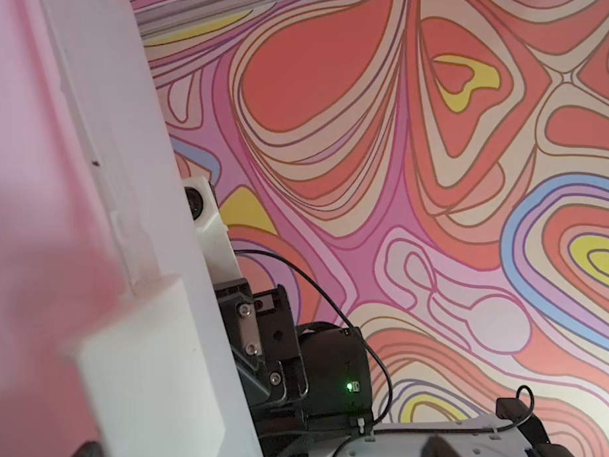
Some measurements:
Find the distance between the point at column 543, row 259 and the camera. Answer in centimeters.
72.9
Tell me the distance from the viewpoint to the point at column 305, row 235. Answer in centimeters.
73.0
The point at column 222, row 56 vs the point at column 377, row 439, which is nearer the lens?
point at column 377, row 439
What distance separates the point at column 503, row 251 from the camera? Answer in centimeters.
73.0
